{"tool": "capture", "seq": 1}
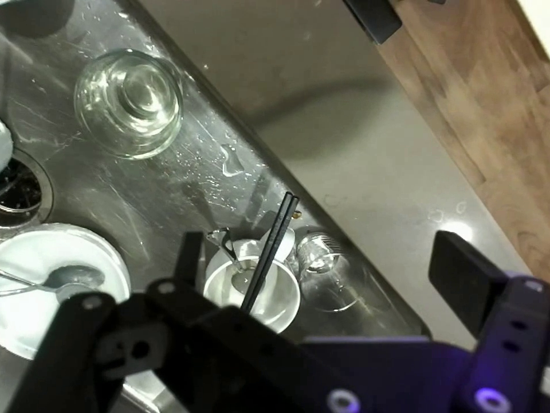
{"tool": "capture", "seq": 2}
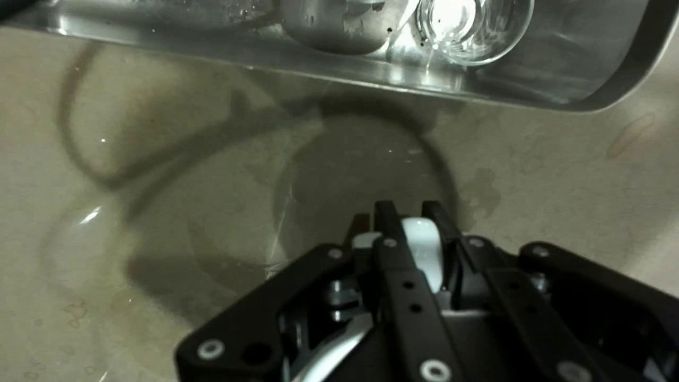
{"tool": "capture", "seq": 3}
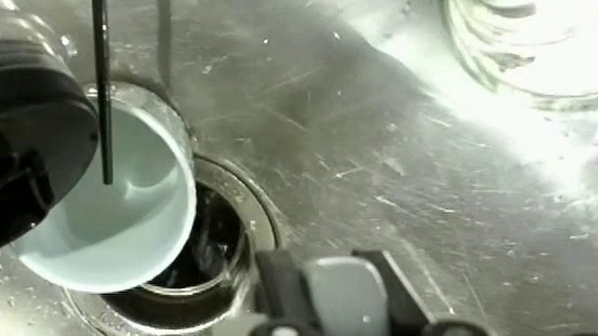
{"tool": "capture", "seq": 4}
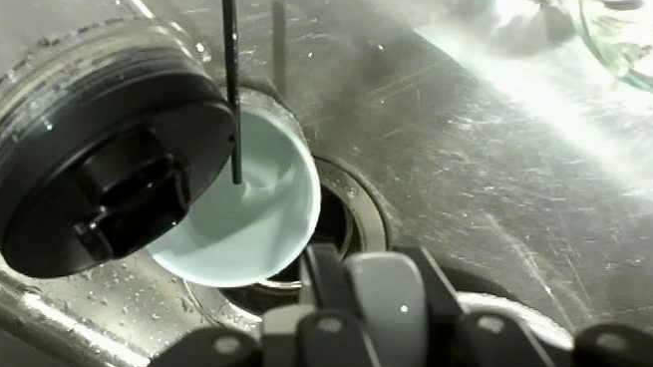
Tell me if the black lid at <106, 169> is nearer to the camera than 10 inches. Yes
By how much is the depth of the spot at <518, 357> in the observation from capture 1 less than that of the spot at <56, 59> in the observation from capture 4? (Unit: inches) 5.4 inches
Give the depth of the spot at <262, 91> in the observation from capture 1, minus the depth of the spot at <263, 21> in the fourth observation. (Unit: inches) -3.6 inches
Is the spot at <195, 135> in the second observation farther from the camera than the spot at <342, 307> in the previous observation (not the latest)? Yes
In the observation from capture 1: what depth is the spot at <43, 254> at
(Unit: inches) 17.6 inches
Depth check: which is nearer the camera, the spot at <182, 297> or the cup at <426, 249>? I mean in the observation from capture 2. The cup at <426, 249>
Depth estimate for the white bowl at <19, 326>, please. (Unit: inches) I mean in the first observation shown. 18.3 inches
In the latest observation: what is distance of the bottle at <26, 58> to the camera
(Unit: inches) 8.7 inches
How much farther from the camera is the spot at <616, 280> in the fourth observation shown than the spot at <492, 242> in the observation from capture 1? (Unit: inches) 2.7 inches
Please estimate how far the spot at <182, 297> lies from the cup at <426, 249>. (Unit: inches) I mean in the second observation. 5.7 inches
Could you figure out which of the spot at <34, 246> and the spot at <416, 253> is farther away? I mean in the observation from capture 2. The spot at <34, 246>
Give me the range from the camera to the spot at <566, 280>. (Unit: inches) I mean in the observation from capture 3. 16.5 inches
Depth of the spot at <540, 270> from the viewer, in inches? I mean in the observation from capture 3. 16.4 inches
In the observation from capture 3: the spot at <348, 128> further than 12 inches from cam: Yes
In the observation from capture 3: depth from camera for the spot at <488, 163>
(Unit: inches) 15.8 inches
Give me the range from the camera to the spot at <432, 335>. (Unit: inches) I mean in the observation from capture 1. 14.8 inches
